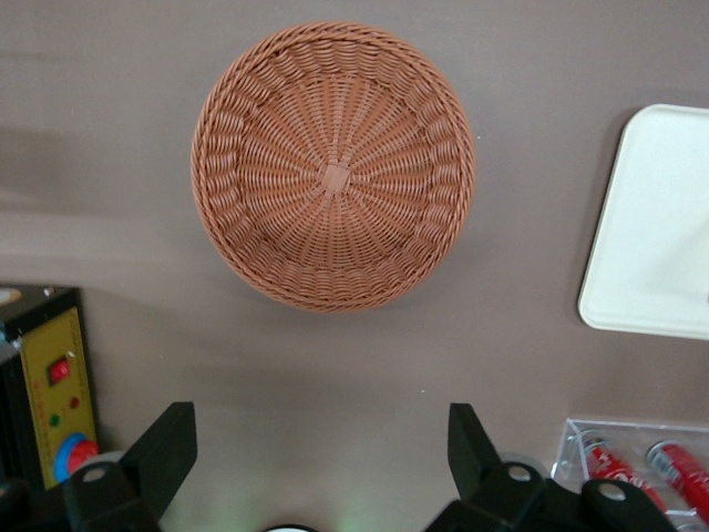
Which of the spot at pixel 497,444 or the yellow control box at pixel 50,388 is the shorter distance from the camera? the yellow control box at pixel 50,388
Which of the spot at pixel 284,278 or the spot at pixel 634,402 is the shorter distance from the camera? the spot at pixel 284,278
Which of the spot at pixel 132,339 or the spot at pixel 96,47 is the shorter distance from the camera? the spot at pixel 96,47
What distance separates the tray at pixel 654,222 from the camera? approx. 50.5 cm
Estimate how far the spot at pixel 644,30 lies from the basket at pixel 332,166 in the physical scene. approx. 35.7 cm
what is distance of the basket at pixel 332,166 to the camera approx. 48.2 cm
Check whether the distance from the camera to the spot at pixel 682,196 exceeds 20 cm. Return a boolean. true
